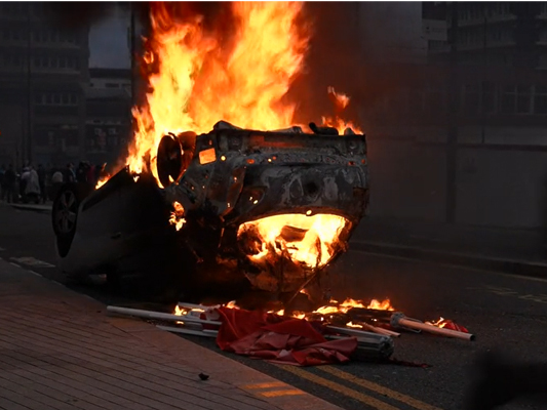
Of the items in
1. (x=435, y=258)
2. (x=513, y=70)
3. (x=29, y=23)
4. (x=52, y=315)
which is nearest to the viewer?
(x=52, y=315)

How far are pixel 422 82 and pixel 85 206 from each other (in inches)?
560

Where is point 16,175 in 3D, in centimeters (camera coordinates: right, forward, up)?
(-1045, 3835, 119)

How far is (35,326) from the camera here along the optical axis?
28.2ft

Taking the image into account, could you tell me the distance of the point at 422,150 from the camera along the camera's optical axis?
2477 centimetres

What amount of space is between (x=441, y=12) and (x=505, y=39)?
2996 mm

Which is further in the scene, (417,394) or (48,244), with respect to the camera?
(48,244)

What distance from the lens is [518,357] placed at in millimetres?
3787

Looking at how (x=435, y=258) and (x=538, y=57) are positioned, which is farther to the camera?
(x=538, y=57)

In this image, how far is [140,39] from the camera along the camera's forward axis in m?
13.0

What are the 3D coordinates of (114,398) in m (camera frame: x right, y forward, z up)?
(-1.01, 5.97, -1.23)

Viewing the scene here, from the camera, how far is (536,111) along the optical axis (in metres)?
23.2

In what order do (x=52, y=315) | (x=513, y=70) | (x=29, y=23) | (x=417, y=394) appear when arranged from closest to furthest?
(x=417, y=394), (x=52, y=315), (x=513, y=70), (x=29, y=23)

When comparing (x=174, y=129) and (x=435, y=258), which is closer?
(x=174, y=129)

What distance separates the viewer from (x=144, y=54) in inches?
476

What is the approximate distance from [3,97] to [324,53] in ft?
157

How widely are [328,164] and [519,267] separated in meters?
6.04

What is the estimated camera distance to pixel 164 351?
7.51 m

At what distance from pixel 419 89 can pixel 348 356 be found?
1704cm

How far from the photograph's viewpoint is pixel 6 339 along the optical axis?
7937mm

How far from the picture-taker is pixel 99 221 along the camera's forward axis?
1050 centimetres

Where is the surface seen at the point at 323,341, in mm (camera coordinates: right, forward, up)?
(413, 7731, -1124)

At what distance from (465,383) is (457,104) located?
1626 centimetres
